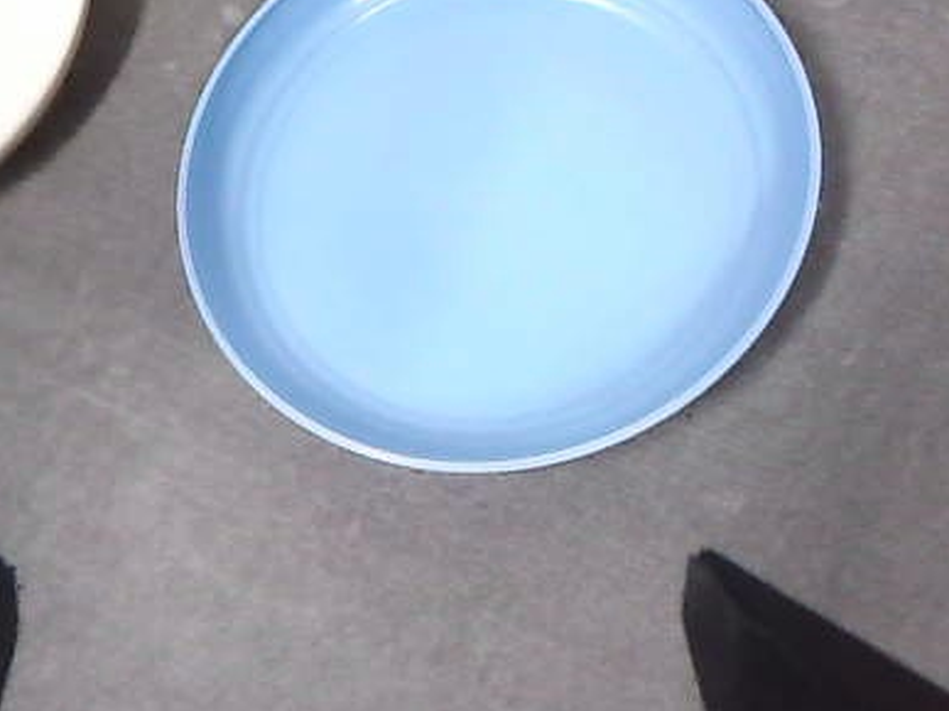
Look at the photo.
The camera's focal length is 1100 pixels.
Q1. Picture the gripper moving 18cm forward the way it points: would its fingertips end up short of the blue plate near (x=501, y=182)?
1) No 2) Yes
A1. 2

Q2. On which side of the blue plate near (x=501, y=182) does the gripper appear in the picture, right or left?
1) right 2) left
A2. 2

